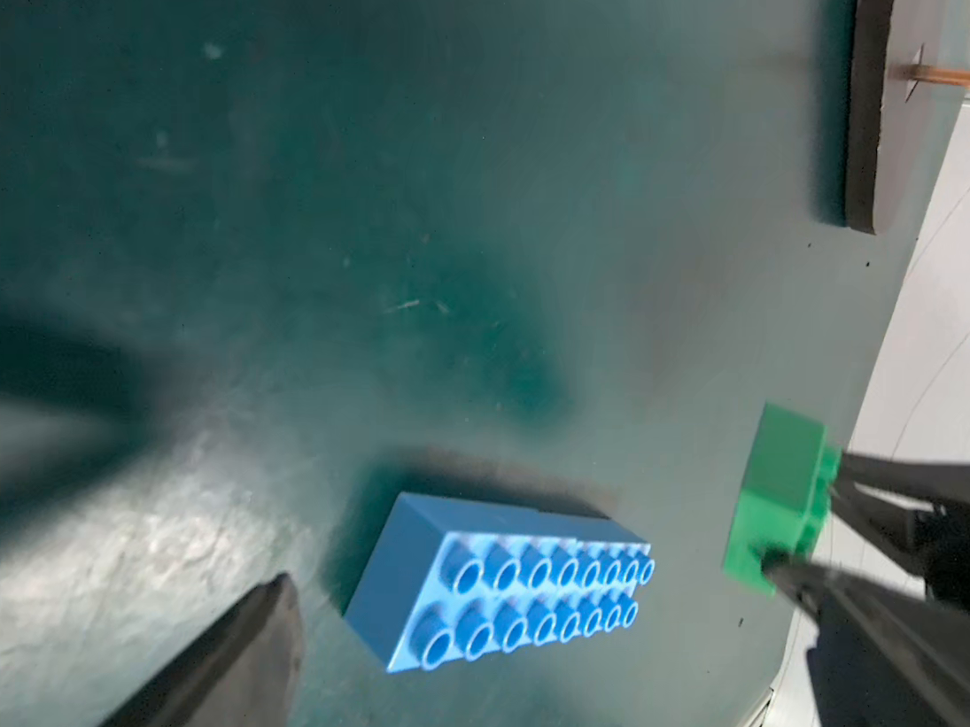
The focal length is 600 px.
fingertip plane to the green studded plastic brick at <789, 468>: 7.0 cm
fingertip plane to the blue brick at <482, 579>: 3.8 cm
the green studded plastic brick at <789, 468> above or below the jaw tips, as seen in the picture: above
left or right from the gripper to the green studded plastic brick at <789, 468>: right
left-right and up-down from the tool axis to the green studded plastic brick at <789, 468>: 6.6 cm to the right; 3.3 cm down
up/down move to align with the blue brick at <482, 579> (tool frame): 3.7 cm down
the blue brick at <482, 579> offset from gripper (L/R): 1.9 cm to the left
